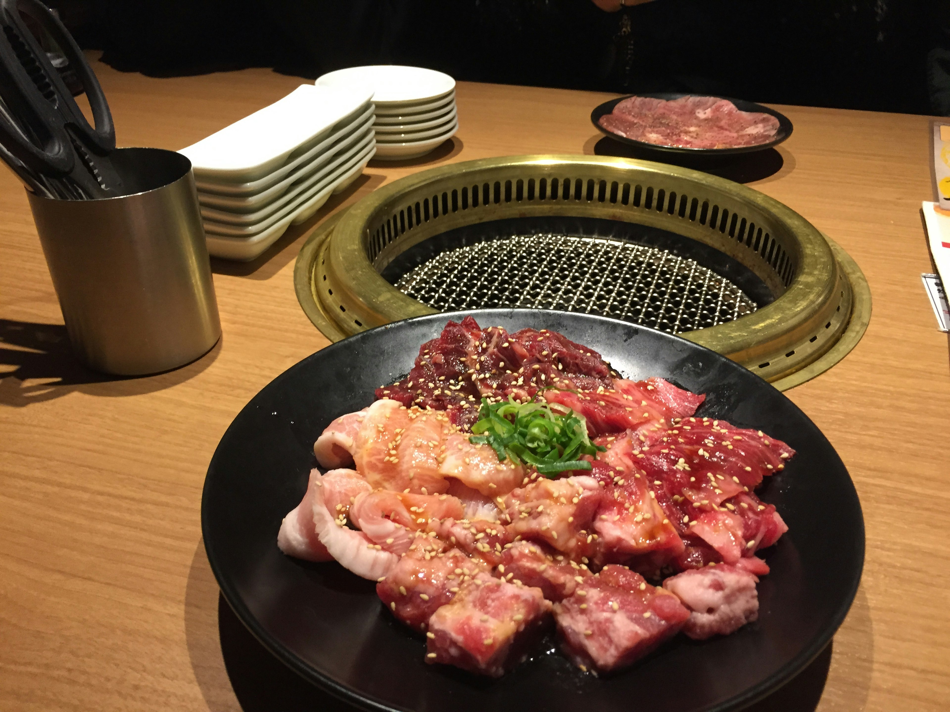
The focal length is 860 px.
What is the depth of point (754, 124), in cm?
74.3
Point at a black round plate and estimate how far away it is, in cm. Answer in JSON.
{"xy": [692, 151], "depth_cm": 66.5}
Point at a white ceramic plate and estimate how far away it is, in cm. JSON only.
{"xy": [273, 134], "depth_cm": 58.9}
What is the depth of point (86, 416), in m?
0.455
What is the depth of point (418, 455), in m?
0.389
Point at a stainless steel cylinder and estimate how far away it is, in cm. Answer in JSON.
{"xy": [133, 268], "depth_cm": 44.1}
